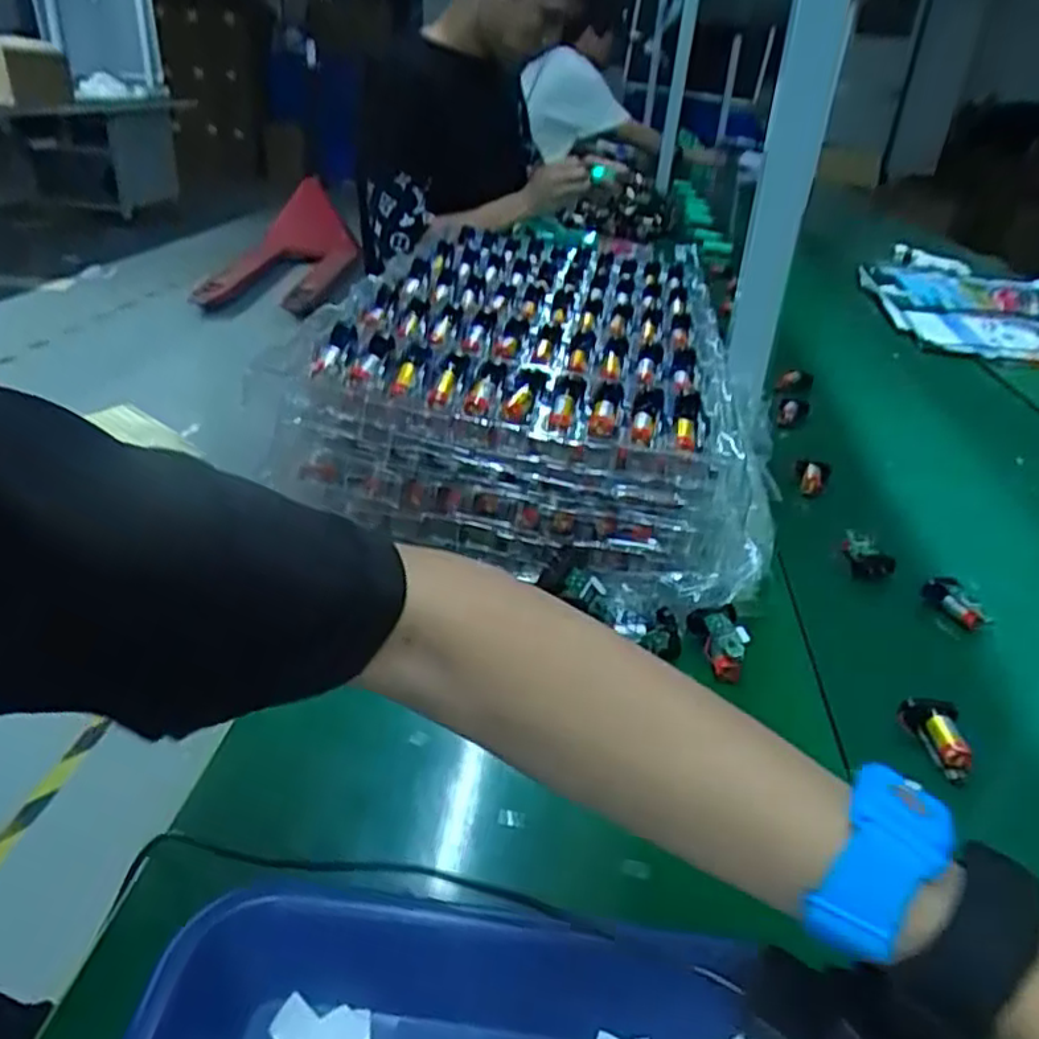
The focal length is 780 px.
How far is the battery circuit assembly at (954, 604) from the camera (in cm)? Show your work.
Edge pixels: (927, 581), (987, 624)
Physical span: about 5.6 cm
Span in the image = sqrt((987 - 927)^2 + (624 - 581)^2) = 74 px
Distance = focal length * physical span / span in the image = 780 * 5.6 / 74 = 59.0 cm
